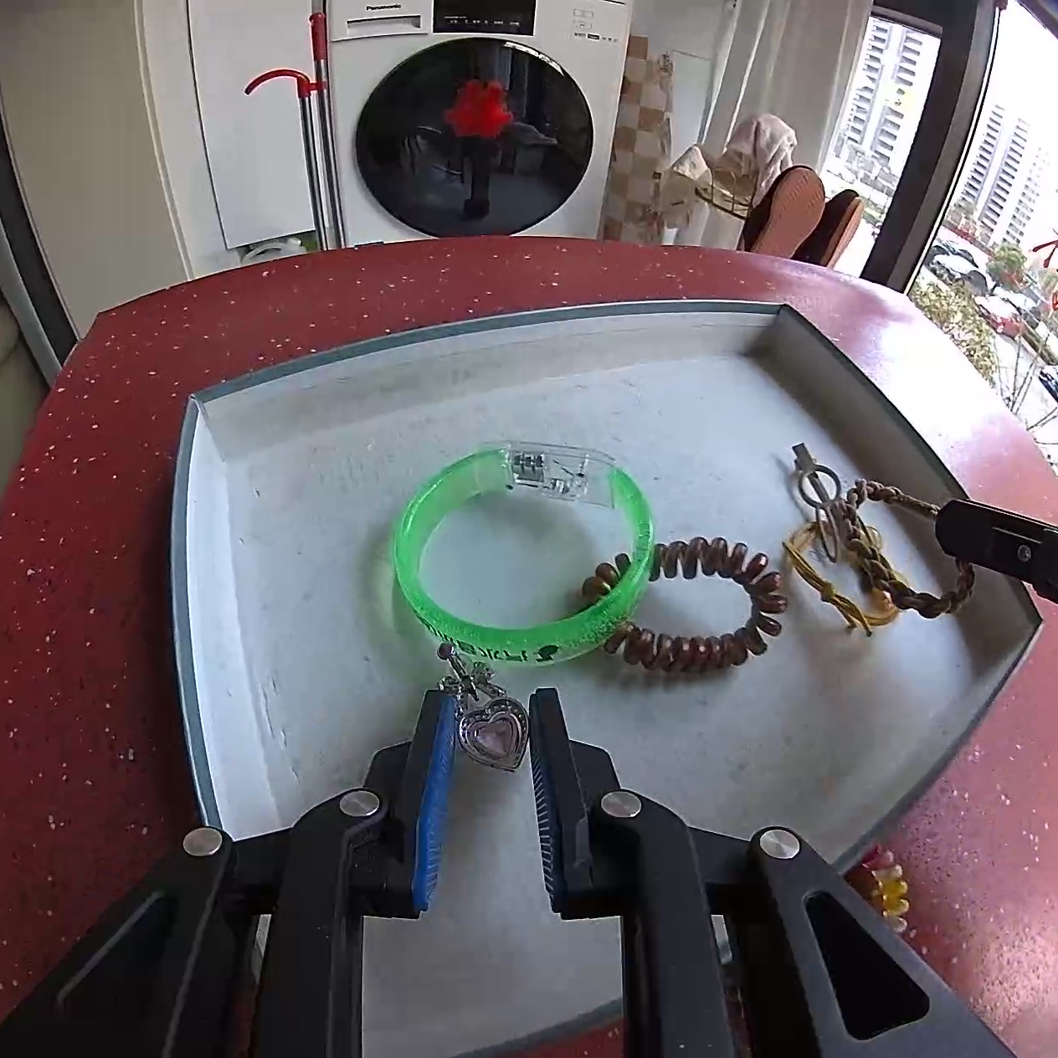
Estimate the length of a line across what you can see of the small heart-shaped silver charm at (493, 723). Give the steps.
Actual size ≈ 1.8 cm
Edge pixels: (493, 699), (493, 767)
Apparent size = 767 − 699 = 68 px
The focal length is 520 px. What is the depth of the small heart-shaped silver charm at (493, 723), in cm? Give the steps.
Distance = focal length × actual size / apparent size = 520 × 1.8 / 68 = 13.8 cm
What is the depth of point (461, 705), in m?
0.13
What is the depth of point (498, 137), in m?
0.78
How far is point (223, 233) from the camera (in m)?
0.84
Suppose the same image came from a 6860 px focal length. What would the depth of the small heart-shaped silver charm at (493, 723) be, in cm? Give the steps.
Distance = focal length × actual size / apparent size = 6860 × 1.8 / 68 = 181.6 cm
